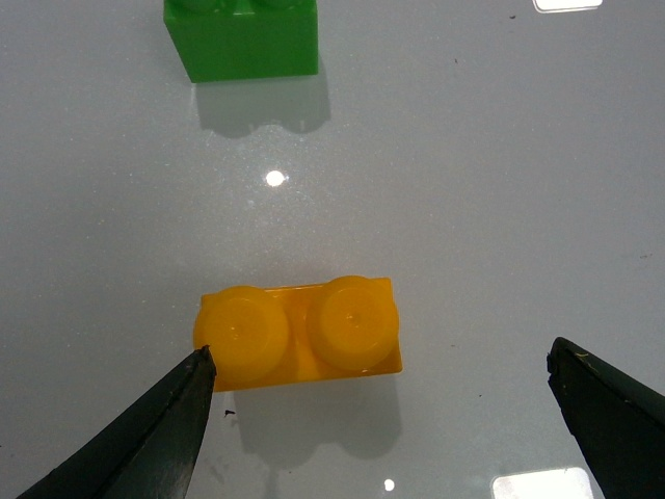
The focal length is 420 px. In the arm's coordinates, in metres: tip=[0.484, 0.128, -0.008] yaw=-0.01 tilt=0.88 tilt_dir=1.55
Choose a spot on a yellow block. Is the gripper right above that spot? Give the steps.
Yellow block: at (299, 333)
Where the gripper would land: (362, 349)
Error right in the image ≈ -0.018 m
Error up in the image ≈ 0.006 m
Image right, in the arm's axes = (cos(yaw), sin(yaw)) = (cos(-0.01), sin(-0.01)) = (1.000, -0.010)
Image up, in the arm's axes = (-sin(yaw), cos(yaw)) = (0.010, 1.000)
Move = error right × image right + error up × image up = -0.018 × (1.000, -0.010) + 0.006 × (0.010, 1.000) = (-0.018, 0.006) m
Goal = tip + move = (0.484, 0.128) + (-0.018, 0.006) = (0.466, 0.134) m
Distance to move = √((-0.018)² + 0.006²) = 0.019 m
Lined up (within 0.02 m)? 0.019 < 0.02, so yes
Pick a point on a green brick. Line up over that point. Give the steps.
Green brick: at (241, 40)
Where the gripper would land: (362, 349)
Error right in the image ≈ -0.050 m
Error up in the image ≈ 0.136 m
Image right, in the arm's axes = (cos(yaw), sin(yaw)) = (cos(-0.01), sin(-0.01)) = (1.000, -0.010)
Image up, in the arm's axes = (-sin(yaw), cos(yaw)) = (0.010, 1.000)
Move = error right × image right + error up × image up = -0.050 × (1.000, -0.010) + 0.136 × (0.010, 1.000) = (-0.049, 0.137) m
Goal = tip + move = (0.484, 0.128) + (-0.049, 0.137) = (0.435, 0.265) m
Distance to move = √((-0.049)² + 0.137²) = 0.145 m
Lined up before the move (within 0.02 m)? 0.145 ≥ 0.02, so no
